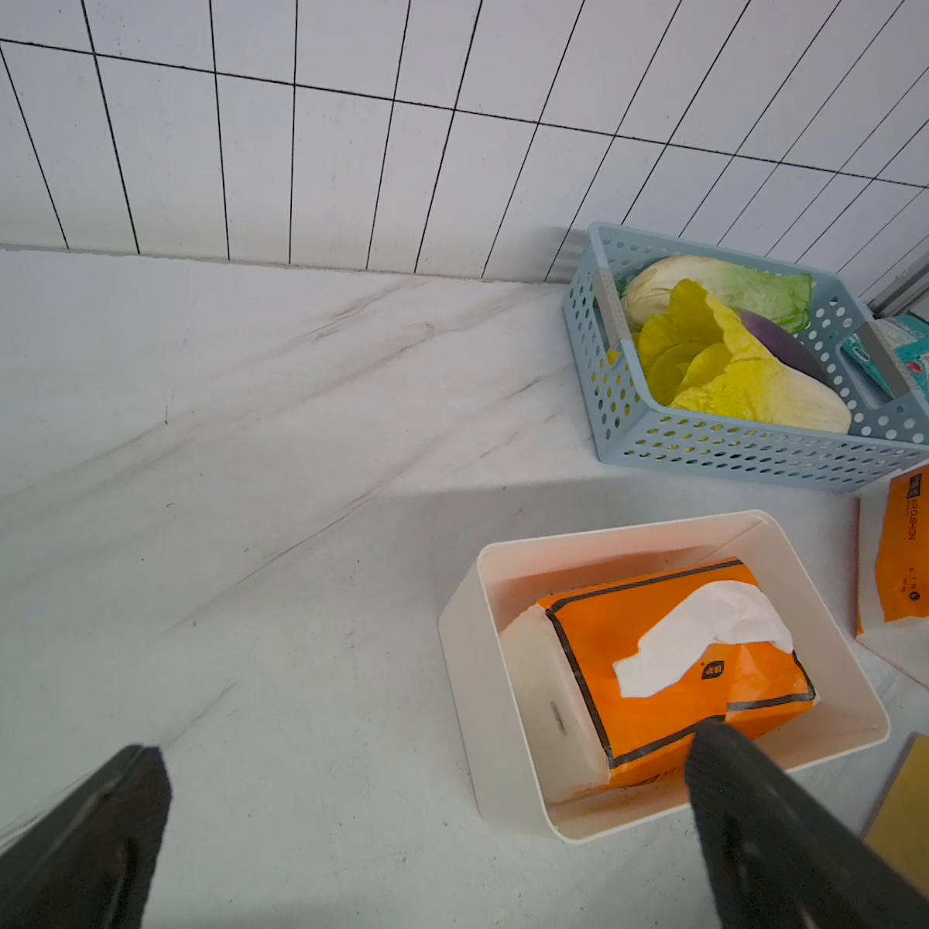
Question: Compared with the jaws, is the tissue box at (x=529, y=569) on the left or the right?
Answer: Right

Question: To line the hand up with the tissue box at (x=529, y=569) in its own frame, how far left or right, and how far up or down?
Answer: 80 mm to the right, 106 mm down

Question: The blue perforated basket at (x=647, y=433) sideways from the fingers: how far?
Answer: 193 mm to the right

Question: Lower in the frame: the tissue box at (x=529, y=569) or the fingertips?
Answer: The fingertips

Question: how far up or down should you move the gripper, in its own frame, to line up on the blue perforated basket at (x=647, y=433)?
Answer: 73 mm down

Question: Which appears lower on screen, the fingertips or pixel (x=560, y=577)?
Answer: The fingertips

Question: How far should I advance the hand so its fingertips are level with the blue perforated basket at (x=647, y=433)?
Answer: 309 mm

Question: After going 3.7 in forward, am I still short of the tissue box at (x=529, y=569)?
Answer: Yes

